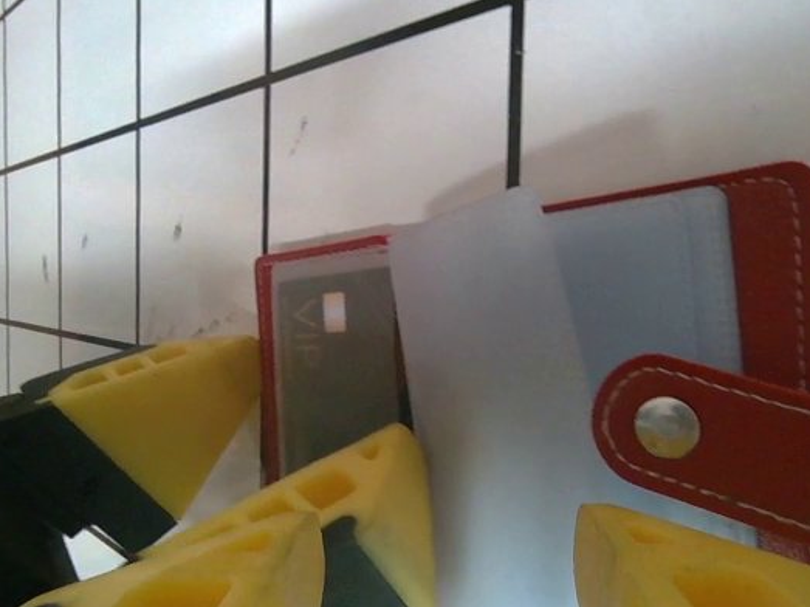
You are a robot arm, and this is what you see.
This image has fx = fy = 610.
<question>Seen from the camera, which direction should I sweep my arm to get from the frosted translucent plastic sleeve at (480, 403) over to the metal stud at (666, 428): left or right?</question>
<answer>Right.</answer>
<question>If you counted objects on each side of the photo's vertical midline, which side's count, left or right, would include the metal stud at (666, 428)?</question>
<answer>Right.</answer>
